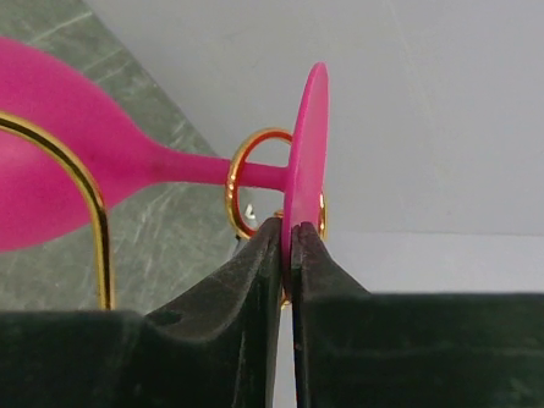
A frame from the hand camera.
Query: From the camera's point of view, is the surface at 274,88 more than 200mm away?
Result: yes
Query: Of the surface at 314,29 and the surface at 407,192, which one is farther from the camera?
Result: surface at 407,192
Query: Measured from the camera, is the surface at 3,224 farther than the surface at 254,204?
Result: no
